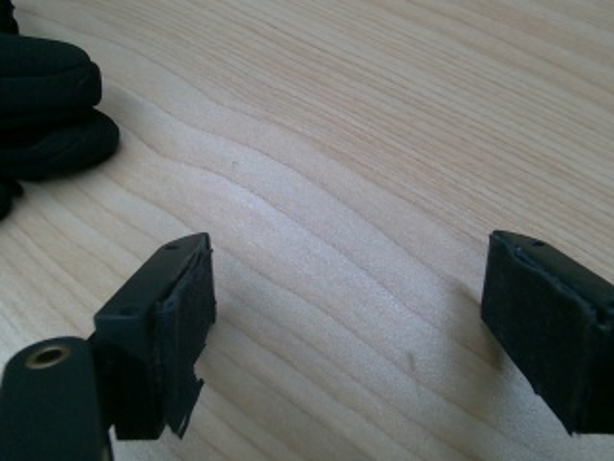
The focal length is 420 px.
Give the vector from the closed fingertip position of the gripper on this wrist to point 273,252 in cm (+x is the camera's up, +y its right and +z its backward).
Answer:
(0.0, -2.0, -0.2)

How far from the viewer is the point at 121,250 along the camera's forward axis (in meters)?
0.114

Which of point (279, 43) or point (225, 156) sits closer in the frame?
point (225, 156)

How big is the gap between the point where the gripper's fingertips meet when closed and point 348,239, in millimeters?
6

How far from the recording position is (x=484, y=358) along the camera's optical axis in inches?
3.93

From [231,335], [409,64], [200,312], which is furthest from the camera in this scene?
[409,64]

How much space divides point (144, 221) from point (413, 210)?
0.077 m

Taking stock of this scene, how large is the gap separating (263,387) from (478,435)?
0.049 m

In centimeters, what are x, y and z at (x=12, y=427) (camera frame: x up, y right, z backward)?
(-2.2, -3.3, -4.7)

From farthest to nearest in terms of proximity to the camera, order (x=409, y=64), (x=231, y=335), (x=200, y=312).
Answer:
(x=409, y=64) → (x=231, y=335) → (x=200, y=312)

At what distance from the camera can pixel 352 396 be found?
0.314 feet

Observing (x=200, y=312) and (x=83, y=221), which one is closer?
(x=200, y=312)

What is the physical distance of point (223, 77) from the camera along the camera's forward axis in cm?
14.9

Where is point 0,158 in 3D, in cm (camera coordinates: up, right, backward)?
(2.0, -8.4, -11.5)

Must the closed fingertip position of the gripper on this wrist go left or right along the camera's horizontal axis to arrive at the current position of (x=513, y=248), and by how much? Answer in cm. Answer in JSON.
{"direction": "right", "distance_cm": 2.9}

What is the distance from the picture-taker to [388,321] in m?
0.104

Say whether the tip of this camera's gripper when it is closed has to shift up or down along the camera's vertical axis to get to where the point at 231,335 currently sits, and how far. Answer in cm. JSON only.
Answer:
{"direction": "down", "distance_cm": 1.9}

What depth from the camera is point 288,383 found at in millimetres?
97

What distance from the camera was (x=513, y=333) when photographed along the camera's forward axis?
80mm

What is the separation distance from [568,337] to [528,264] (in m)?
0.016

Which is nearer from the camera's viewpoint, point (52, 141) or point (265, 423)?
point (265, 423)

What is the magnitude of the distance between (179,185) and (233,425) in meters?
0.069

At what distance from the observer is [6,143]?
0.378 ft

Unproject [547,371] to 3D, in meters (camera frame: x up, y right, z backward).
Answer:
(-0.024, 0.041, -0.069)

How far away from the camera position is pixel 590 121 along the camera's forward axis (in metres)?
0.138

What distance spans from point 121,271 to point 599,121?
0.158 meters
